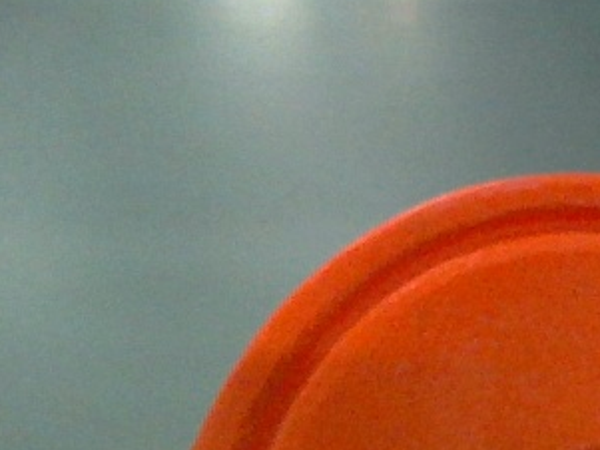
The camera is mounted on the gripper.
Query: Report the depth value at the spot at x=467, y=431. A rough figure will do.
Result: around 3 inches
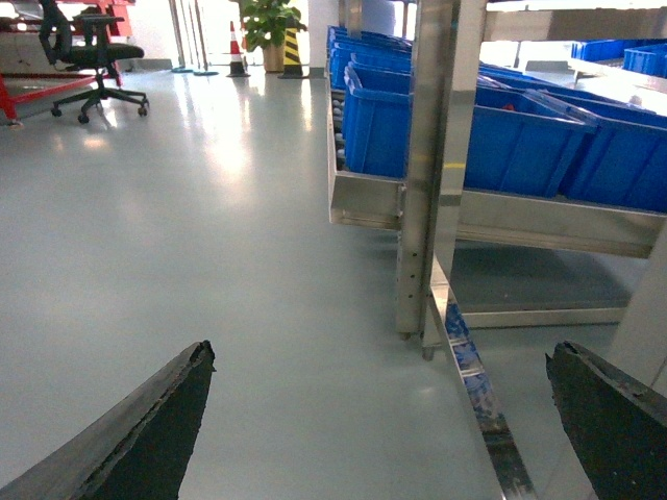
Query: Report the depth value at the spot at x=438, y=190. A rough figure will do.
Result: around 27 inches
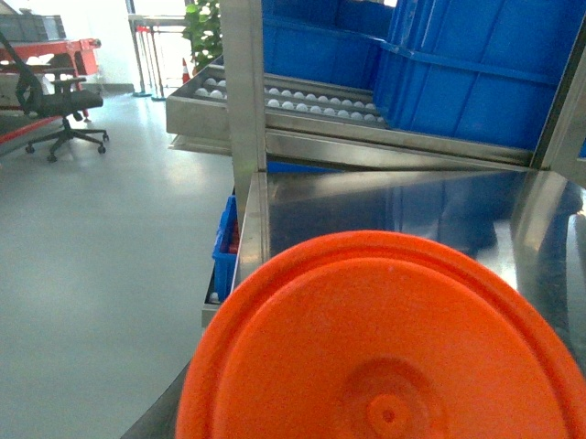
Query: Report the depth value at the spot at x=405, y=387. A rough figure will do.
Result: around 3 inches
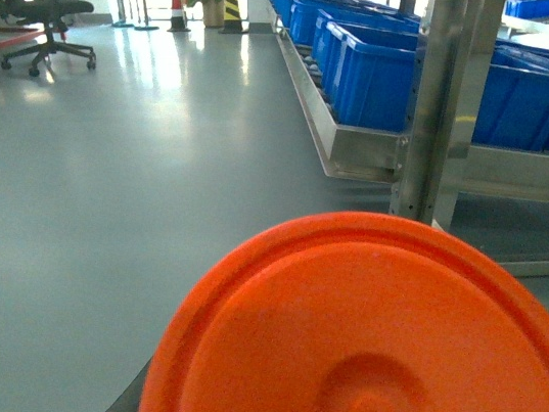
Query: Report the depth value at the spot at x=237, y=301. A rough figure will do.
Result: around 3 inches
